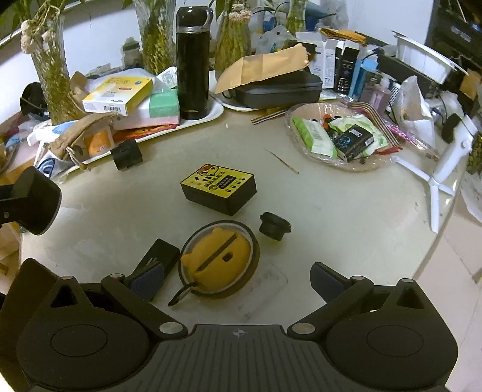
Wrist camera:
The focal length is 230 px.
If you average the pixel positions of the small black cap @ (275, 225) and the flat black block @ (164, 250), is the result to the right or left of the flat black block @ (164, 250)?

Right

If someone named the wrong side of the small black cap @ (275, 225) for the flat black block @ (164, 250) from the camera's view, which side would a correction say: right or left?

Left

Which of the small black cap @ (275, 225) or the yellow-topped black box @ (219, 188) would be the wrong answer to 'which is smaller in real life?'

The yellow-topped black box

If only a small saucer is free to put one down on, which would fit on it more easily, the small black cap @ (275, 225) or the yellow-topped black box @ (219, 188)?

The small black cap

